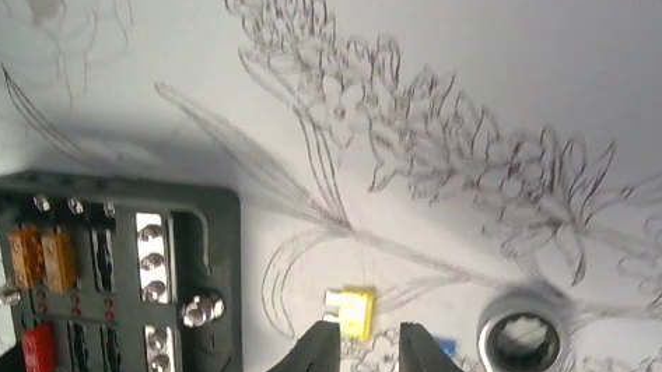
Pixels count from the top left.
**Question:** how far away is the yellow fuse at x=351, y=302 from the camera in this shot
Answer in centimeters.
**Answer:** 20.8cm

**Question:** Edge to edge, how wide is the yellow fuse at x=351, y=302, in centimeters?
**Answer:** 1.7cm

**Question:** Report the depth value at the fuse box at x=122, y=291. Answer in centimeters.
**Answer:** 18.7cm

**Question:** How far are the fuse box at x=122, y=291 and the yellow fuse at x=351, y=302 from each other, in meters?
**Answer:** 0.081m

